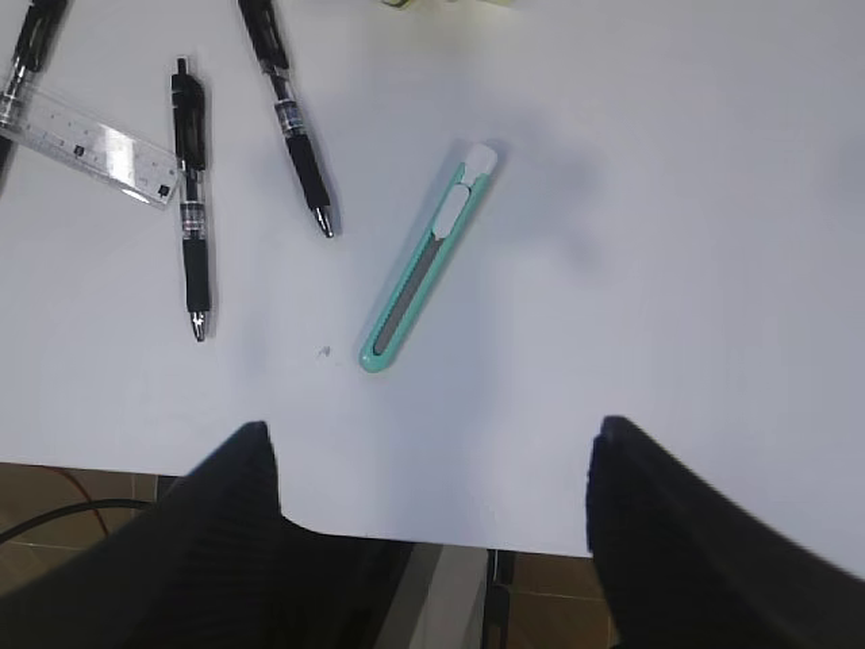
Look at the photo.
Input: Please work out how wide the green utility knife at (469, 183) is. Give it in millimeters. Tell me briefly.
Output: Best guess: 17 millimeters.
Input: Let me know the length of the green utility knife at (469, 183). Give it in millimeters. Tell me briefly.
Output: Looks like 127 millimeters.
